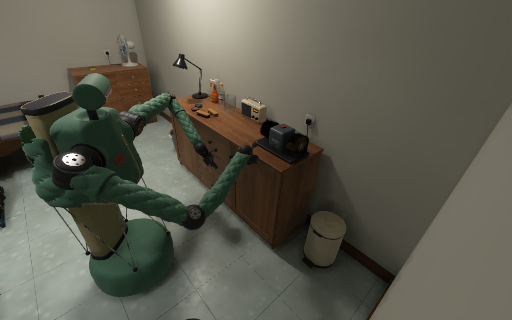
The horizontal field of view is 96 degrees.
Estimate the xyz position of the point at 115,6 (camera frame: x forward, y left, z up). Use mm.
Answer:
(3161, 1907, 2084)

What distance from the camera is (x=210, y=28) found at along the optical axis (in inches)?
87.47

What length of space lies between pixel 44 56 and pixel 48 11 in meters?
0.523

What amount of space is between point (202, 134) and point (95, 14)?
254.5 cm

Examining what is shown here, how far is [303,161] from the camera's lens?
1.562 metres

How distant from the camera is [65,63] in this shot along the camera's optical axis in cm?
306.8

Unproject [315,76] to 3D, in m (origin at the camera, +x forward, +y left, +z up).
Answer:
(1.566, -0.400, 0.562)

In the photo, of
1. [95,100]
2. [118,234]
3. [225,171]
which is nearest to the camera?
[95,100]

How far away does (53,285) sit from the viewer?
1577 mm

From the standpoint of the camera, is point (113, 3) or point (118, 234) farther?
point (113, 3)

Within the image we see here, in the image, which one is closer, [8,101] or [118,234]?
[118,234]

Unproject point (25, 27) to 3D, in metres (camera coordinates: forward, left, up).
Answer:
(2.699, 2.672, 1.536)

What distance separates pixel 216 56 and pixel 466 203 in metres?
2.361

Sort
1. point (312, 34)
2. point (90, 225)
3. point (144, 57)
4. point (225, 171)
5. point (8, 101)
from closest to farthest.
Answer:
point (225, 171)
point (90, 225)
point (312, 34)
point (8, 101)
point (144, 57)

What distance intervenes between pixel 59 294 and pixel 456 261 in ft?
7.025

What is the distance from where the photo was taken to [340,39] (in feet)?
4.470

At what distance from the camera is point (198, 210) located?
1062mm

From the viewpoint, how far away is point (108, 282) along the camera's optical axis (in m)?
1.438

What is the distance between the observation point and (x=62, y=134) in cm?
101.2

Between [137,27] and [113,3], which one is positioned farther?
[137,27]

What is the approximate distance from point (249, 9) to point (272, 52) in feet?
1.260

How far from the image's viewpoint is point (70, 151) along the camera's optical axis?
1.001 metres

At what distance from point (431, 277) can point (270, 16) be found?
1844 mm
